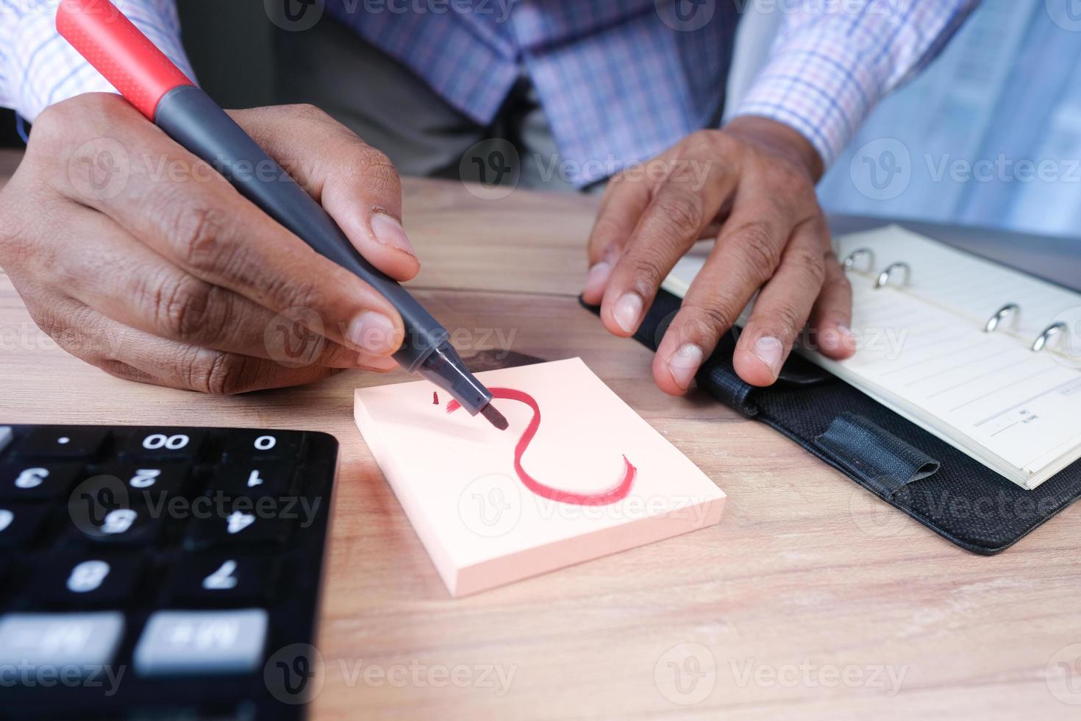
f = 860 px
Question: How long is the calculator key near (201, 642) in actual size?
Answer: approximately 0.9 in

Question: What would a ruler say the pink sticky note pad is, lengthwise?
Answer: approximately 3.1 in

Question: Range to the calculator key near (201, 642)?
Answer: approximately 5.8 in

